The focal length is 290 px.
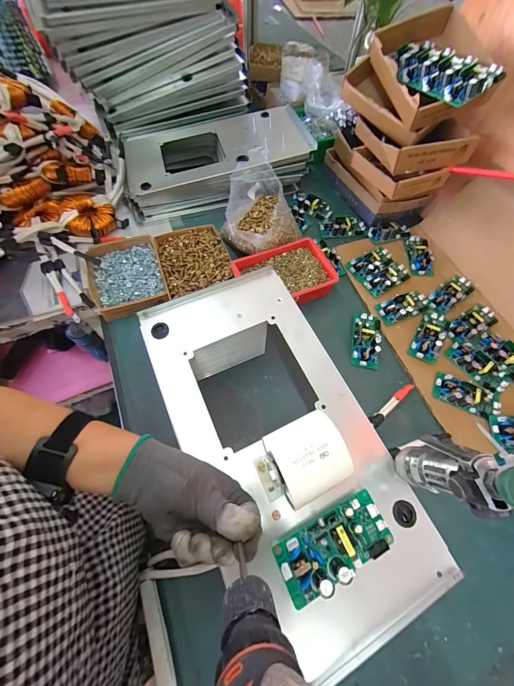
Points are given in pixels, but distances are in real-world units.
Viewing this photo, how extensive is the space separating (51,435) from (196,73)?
0.971 metres

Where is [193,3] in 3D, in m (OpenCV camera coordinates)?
(-0.148, -0.811, 0.645)

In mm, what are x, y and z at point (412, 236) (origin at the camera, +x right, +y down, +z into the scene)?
(400, -273, 710)

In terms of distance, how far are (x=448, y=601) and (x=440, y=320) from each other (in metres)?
0.462

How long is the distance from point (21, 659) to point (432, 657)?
486 mm

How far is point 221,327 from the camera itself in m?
0.449

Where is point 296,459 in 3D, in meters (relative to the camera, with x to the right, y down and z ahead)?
(0.041, 0.112, 0.298)

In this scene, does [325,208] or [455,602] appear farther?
[325,208]

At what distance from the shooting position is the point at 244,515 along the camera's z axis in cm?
26.4

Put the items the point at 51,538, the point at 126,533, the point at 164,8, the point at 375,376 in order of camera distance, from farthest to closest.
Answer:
the point at 164,8
the point at 375,376
the point at 126,533
the point at 51,538

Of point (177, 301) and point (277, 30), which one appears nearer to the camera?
point (177, 301)

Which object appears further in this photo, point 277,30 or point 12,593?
point 277,30

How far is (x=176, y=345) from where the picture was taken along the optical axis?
0.432m

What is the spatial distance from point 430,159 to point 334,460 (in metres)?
0.611

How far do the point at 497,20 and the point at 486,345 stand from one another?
28.70 inches

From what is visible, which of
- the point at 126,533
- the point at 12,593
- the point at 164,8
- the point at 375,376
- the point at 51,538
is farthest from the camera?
the point at 164,8

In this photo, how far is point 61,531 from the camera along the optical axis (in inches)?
10.45

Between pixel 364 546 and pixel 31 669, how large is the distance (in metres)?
0.274

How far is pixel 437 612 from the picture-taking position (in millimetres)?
431

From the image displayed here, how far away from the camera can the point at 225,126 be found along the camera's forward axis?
0.708m

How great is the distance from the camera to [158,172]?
106.6cm

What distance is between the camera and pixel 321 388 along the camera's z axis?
0.411 meters

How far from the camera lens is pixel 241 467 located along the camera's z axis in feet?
1.203
